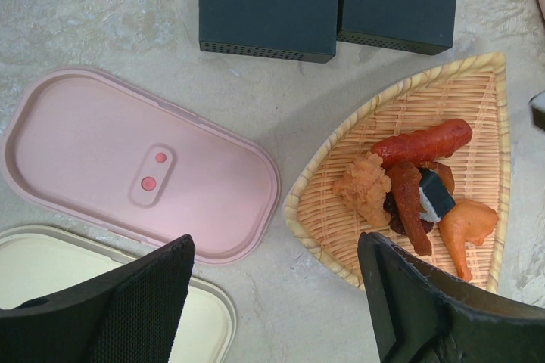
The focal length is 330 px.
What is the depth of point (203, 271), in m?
0.260
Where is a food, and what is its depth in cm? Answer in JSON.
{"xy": [418, 147], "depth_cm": 25.6}
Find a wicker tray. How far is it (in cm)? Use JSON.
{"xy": [456, 91], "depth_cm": 27.3}
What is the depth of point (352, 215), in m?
0.264
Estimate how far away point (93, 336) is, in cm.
6.8
